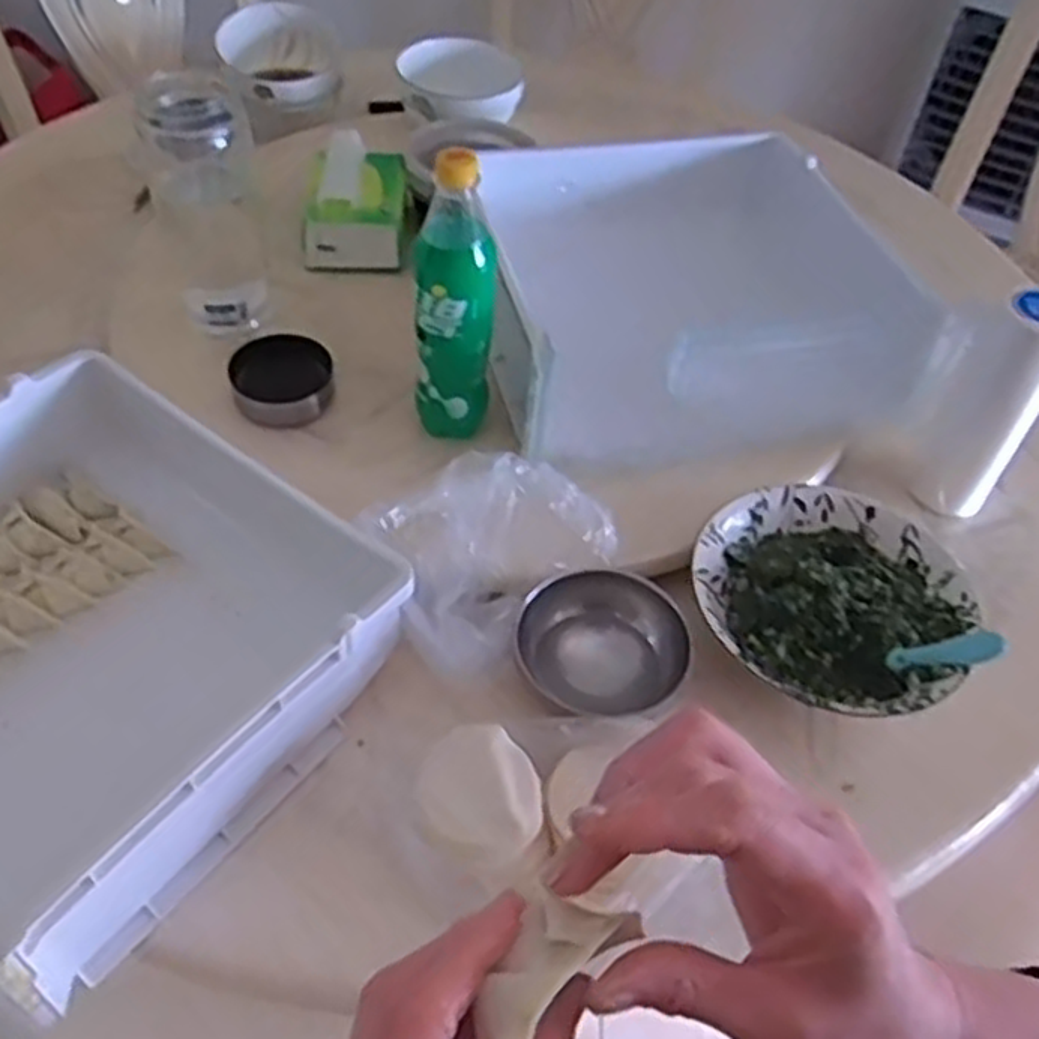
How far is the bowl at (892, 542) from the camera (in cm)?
73.0
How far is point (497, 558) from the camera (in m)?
0.684
